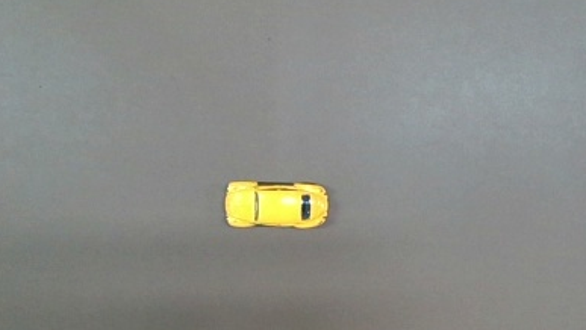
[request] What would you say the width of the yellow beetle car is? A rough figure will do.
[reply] That'd be about 43 millimeters.
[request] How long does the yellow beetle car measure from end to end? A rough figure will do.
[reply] 101 millimeters end to end.
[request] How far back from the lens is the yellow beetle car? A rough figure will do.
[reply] That's 582 millimeters.
